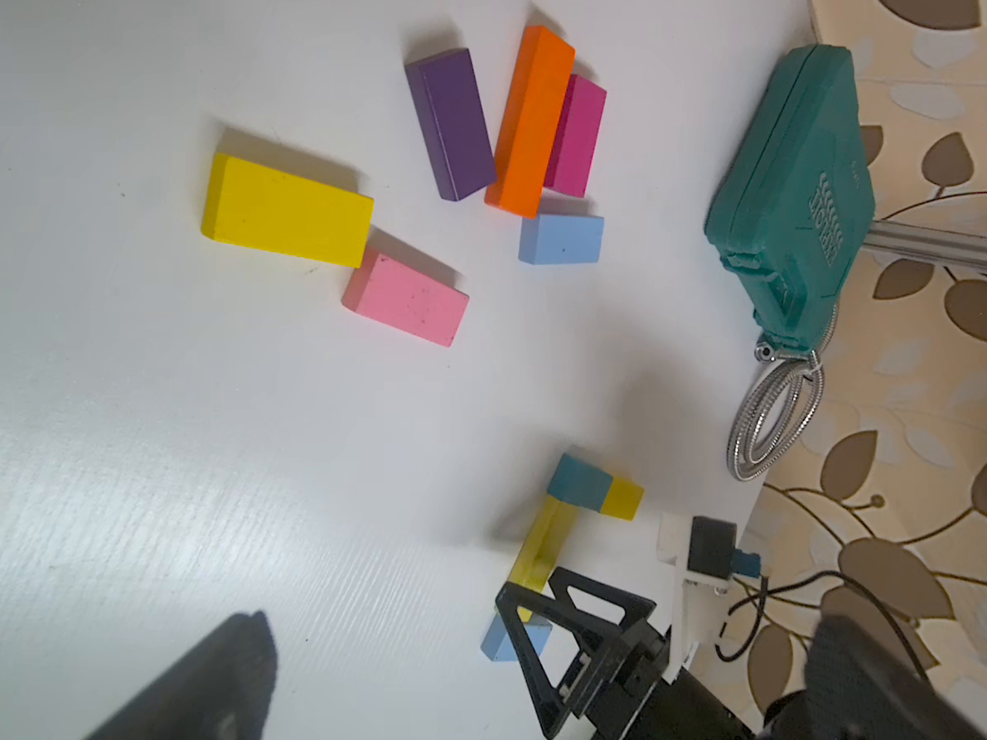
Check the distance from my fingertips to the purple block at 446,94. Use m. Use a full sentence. The distance separating the purple block at 446,94 from the fingertips is 0.224 metres.
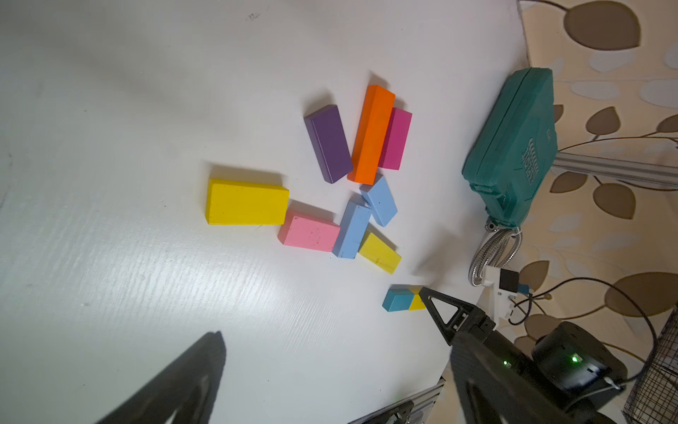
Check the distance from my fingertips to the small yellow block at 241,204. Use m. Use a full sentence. The distance separating the small yellow block at 241,204 from the fingertips is 0.126 metres.
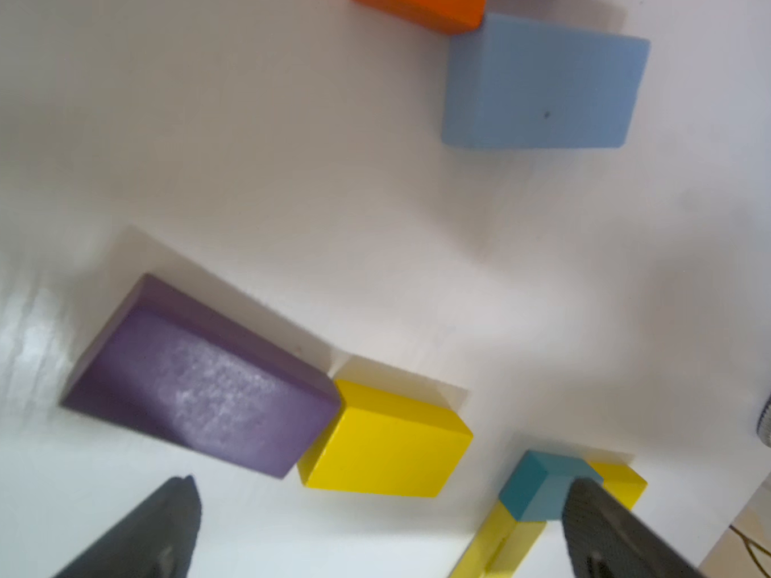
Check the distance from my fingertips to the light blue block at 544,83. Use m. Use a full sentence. The distance separating the light blue block at 544,83 from the fingertips is 0.109 metres.
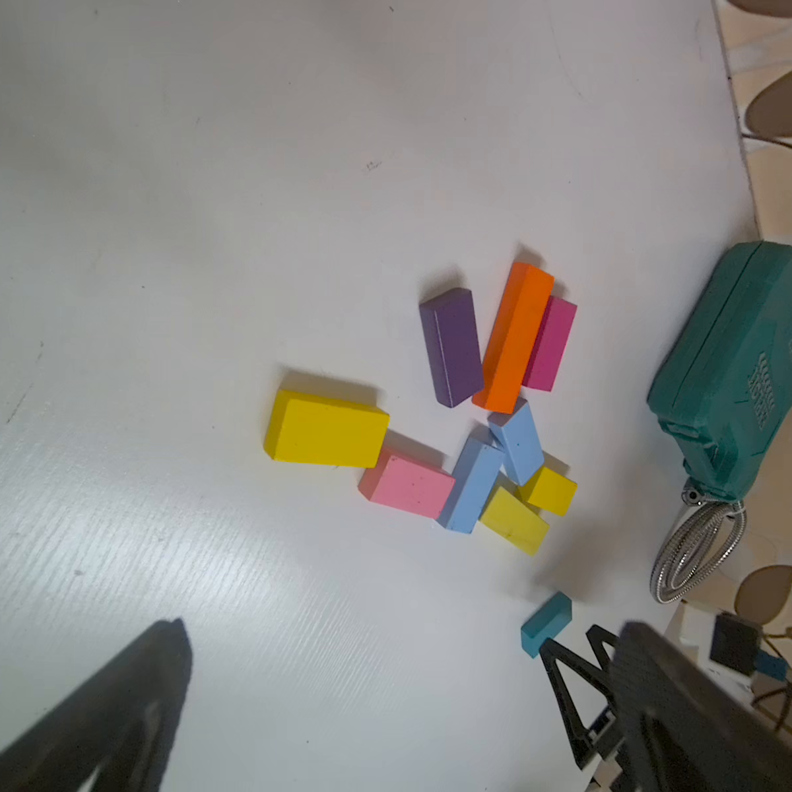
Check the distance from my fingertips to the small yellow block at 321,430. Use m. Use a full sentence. The distance separating the small yellow block at 321,430 from the fingertips is 0.132 metres.
